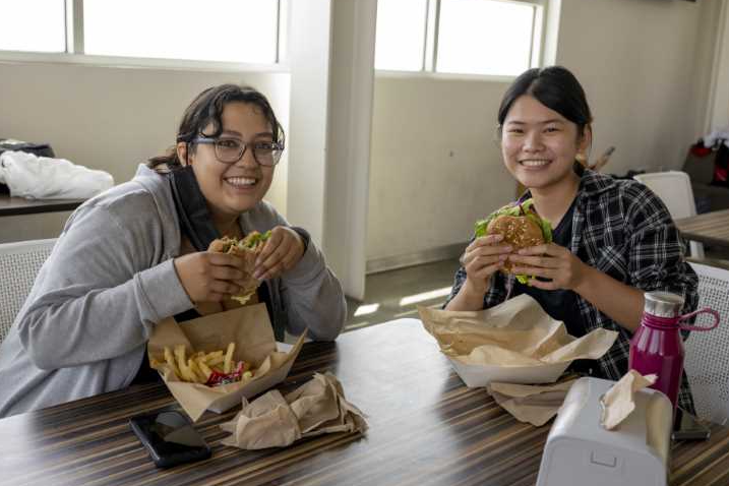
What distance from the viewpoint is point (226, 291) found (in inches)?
55.0

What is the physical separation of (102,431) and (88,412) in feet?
0.25

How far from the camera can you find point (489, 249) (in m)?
1.55

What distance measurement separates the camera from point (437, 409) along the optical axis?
1.32 meters

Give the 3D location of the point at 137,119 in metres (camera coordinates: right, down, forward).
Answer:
(-1.21, -0.66, 4.03)

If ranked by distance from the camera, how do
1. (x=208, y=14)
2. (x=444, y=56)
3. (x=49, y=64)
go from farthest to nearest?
(x=444, y=56), (x=208, y=14), (x=49, y=64)

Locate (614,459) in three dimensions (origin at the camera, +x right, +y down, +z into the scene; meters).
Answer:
(0.29, 0.25, 0.87)

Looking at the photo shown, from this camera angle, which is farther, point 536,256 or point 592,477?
point 536,256

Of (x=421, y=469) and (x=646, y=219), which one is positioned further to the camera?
(x=646, y=219)

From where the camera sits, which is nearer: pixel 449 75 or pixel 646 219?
pixel 646 219

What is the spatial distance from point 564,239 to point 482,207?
4269 millimetres

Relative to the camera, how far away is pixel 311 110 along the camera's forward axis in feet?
14.4

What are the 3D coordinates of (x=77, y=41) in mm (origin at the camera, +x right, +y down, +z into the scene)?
(-1433, -1009, 3762)

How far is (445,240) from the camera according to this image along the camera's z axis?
5.83 meters

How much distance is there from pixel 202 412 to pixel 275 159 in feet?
2.06

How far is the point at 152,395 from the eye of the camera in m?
1.29

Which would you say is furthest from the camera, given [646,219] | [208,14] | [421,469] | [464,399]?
[208,14]

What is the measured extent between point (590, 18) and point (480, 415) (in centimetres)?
569

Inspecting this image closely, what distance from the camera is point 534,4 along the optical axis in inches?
238

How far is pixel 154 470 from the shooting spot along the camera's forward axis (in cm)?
105

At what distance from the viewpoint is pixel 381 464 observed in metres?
1.11

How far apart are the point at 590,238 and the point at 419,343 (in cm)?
48

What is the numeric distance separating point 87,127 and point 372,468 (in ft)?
10.6
